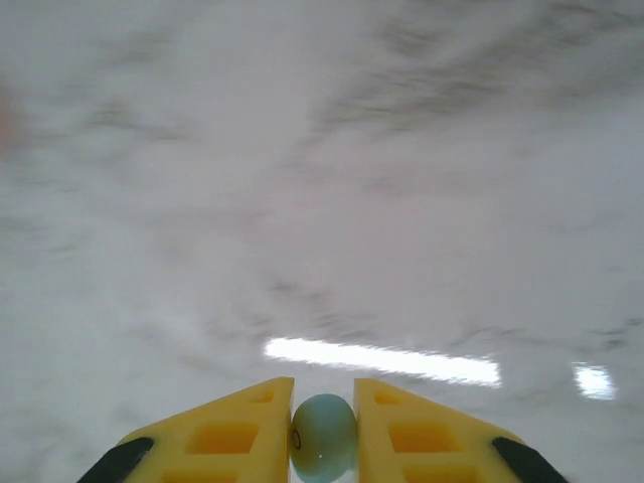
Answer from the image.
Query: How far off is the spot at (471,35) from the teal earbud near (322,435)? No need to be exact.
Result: 13cm
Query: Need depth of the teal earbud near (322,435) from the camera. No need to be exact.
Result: 8cm
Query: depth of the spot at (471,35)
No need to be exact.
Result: 13cm
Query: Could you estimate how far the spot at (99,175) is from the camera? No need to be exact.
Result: 21cm
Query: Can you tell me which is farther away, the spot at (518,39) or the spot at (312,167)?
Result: The spot at (312,167)
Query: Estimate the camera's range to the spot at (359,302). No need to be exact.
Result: 18cm
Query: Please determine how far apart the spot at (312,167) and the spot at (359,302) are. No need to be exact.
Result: 6cm
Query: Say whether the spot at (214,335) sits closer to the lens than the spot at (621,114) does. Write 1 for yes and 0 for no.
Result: 0
